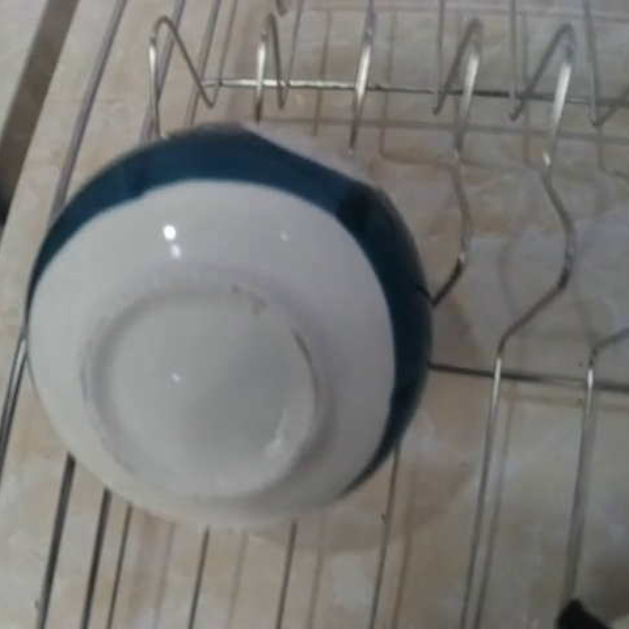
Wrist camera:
the bowl at column 229, row 333_width: 10.3 centimetres
greater camera distance (the bowl at column 229, row 333, the dish rack at column 541, row 81): the dish rack
